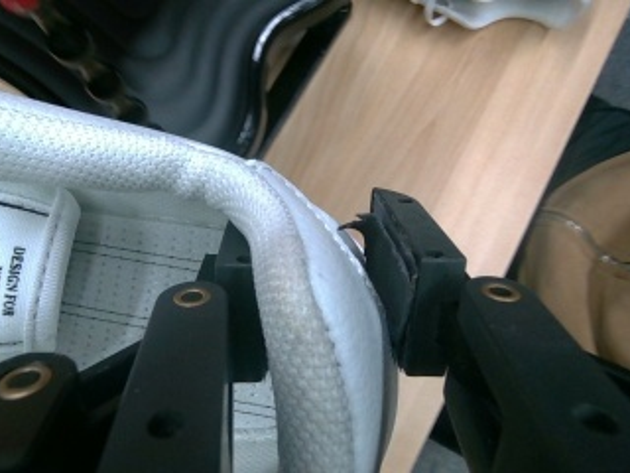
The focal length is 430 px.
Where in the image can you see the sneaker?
(119,188)

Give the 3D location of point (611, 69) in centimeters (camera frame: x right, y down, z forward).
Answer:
(73.5, -41.4, 109.8)

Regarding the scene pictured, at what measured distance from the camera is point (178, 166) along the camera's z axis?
94 millimetres

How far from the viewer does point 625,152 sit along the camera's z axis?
1.582 feet

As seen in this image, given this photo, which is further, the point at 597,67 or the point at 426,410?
the point at 597,67

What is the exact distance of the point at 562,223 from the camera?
425mm

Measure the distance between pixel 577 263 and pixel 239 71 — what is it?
1.133ft

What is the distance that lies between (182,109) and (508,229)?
30.7cm

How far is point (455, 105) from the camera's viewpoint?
0.43 meters

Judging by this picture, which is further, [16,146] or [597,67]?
[597,67]

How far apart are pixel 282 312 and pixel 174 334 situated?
0.73 inches

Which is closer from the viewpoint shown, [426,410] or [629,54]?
[426,410]

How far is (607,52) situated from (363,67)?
0.24 meters

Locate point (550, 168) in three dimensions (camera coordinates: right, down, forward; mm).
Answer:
(223, -65, 417)

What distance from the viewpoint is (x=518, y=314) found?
72 mm

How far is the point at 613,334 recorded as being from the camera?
38.0cm

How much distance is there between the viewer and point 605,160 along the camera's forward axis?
480 millimetres

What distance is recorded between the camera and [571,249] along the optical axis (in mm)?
412
